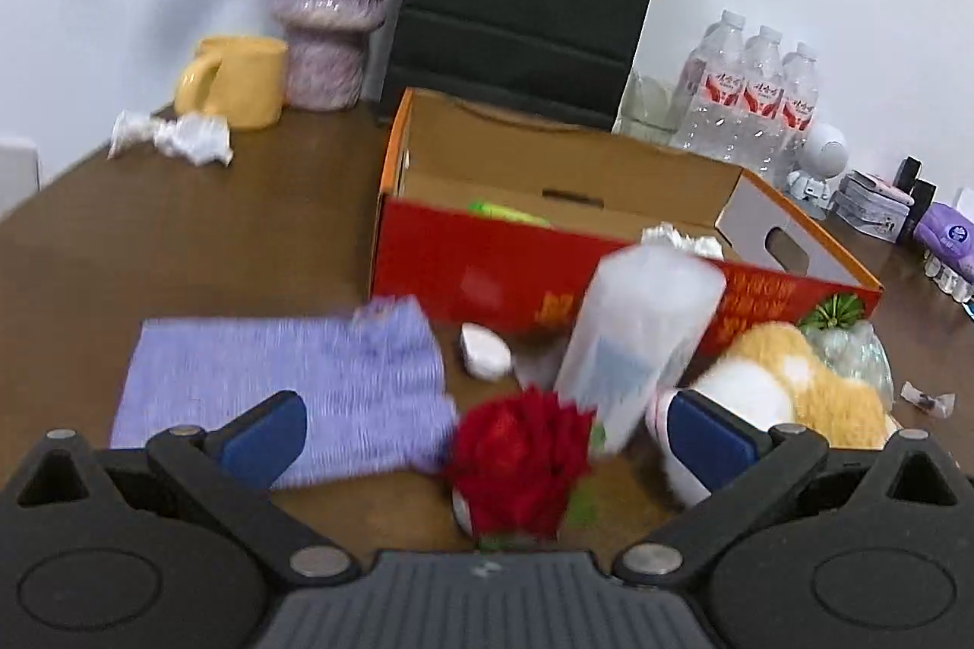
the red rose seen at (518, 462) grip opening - 1.8 in
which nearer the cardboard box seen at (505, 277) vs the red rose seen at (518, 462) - The red rose
